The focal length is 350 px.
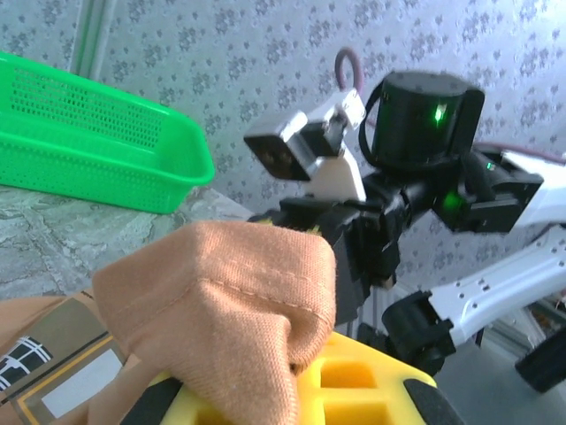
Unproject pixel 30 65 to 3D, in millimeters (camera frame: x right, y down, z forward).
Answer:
(-424, -242, 566)

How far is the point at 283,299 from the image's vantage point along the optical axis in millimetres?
64

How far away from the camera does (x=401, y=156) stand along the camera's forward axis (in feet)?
0.823

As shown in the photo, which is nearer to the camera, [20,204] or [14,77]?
[20,204]

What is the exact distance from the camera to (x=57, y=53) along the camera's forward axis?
680 mm

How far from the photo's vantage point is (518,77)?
1.950ft

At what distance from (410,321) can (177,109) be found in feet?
2.039

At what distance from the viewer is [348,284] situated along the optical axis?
0.663 ft

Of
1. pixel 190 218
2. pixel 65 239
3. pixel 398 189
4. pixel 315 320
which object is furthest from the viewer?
pixel 190 218

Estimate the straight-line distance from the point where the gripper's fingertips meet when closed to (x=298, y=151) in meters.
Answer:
0.131

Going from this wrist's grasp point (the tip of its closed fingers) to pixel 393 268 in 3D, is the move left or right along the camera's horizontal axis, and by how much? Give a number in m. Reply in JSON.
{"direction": "right", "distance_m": 0.067}

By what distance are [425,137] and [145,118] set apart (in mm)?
588

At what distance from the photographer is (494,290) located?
1.371 ft

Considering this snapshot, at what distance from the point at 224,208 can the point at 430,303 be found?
411mm

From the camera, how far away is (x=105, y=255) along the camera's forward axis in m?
0.454

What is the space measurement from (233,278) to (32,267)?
0.432 metres

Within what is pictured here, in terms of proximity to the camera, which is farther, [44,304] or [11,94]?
[11,94]

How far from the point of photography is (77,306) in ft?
1.050

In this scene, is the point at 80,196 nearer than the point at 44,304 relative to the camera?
No

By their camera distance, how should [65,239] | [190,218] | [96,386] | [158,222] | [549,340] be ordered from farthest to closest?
[549,340] → [190,218] → [158,222] → [65,239] → [96,386]

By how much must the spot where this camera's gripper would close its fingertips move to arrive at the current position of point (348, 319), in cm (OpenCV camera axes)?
(3.5, 2.8, 11.3)

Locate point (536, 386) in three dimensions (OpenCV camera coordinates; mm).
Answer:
(497, 346, 685)

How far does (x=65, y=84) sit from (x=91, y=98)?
4.3 cm

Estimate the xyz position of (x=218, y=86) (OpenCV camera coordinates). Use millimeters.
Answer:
(-141, -261, 712)

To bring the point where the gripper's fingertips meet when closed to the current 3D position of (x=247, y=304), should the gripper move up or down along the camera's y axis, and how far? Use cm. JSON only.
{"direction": "up", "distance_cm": 1.8}

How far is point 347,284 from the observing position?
0.200 metres

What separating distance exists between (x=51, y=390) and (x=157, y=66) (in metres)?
0.646
